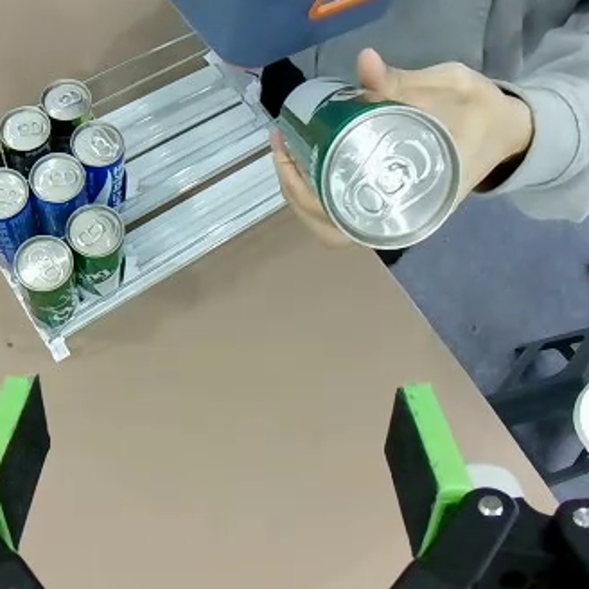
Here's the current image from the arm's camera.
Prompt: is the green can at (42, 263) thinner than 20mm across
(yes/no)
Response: No

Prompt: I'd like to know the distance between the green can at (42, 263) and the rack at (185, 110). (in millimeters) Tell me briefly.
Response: The rack at (185, 110) lies at a distance from the green can at (42, 263) of about 323mm.

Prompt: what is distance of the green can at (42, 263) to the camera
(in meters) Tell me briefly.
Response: The camera sees the green can at (42, 263) at a depth of 0.545m.

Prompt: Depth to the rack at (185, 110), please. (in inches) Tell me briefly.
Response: The camera is separated from the rack at (185, 110) by 31.3in.

